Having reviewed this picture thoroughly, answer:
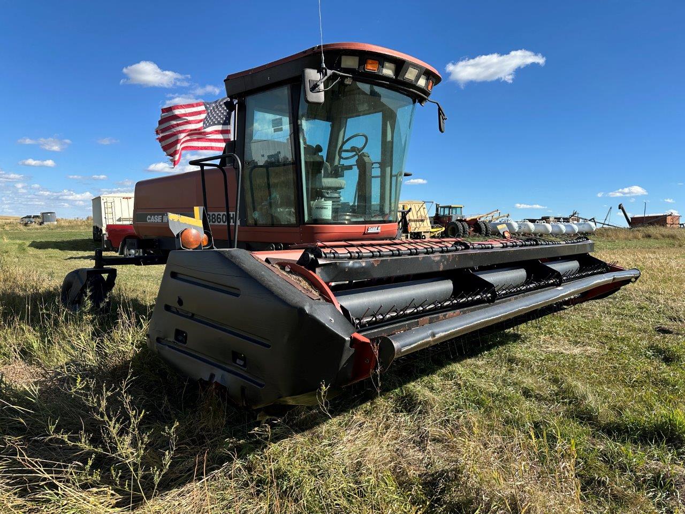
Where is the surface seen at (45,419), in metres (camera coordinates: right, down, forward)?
(-1.87, 1.02, 2.76)

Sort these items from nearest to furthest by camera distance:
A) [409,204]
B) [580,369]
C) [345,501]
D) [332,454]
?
[345,501]
[332,454]
[580,369]
[409,204]

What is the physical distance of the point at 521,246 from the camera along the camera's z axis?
4.20 meters

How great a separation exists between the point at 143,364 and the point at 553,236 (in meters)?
29.0

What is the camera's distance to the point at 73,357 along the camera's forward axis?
359cm

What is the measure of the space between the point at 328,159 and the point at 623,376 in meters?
3.01

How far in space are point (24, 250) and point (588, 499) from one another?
1871 cm

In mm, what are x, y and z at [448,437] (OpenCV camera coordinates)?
(630, 1073, 2619)

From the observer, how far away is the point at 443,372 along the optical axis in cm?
372

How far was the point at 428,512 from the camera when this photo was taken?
2.10 m

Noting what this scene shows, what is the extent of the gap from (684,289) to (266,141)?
6.70 metres

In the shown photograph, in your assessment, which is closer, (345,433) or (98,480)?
(98,480)

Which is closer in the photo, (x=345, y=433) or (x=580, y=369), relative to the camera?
(x=345, y=433)

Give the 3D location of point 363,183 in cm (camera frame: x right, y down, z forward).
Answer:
(19, -67, 402)

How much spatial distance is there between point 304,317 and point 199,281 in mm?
896

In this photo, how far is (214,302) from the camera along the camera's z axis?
2.45 metres

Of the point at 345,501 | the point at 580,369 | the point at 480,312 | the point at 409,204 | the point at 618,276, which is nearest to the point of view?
the point at 345,501

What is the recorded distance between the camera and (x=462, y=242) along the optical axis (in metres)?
3.76

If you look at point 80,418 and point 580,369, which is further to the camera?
point 580,369

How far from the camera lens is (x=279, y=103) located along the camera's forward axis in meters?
3.89

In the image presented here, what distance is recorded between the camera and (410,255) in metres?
3.02

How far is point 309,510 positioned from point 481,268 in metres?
2.62

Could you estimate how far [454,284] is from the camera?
3629mm
